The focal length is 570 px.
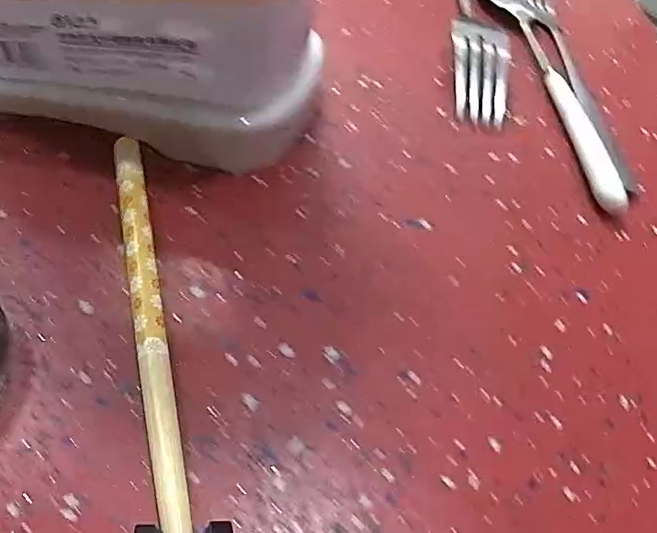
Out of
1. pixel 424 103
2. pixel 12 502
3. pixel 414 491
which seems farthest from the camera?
pixel 424 103

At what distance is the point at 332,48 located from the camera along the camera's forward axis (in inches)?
9.50

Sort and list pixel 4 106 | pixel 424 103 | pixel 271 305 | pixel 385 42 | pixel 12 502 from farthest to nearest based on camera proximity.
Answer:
pixel 385 42 → pixel 424 103 → pixel 4 106 → pixel 271 305 → pixel 12 502

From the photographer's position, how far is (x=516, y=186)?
0.680ft

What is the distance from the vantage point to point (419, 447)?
14.1cm

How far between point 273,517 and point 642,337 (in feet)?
0.466

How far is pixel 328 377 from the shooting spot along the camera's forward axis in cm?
14.8

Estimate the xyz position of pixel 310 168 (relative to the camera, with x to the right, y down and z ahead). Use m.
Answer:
(-0.005, -0.033, 0.193)

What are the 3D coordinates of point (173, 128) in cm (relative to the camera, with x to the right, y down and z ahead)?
(-4.7, -4.6, 17.5)

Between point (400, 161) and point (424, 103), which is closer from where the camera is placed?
point (400, 161)

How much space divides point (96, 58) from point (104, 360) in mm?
98

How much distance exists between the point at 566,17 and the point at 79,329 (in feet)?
1.127

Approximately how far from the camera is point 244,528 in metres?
0.121

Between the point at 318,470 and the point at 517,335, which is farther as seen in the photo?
the point at 517,335

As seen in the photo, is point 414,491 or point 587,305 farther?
point 587,305

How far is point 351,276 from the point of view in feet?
0.553

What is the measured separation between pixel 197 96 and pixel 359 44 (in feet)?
0.345

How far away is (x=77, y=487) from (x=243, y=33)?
0.131 meters

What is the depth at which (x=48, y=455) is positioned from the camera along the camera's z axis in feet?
0.399

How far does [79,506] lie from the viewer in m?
0.116

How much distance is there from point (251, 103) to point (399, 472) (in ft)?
0.383

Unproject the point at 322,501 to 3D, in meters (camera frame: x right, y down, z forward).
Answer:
(0.000, 0.055, 0.129)

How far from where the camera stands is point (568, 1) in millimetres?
344
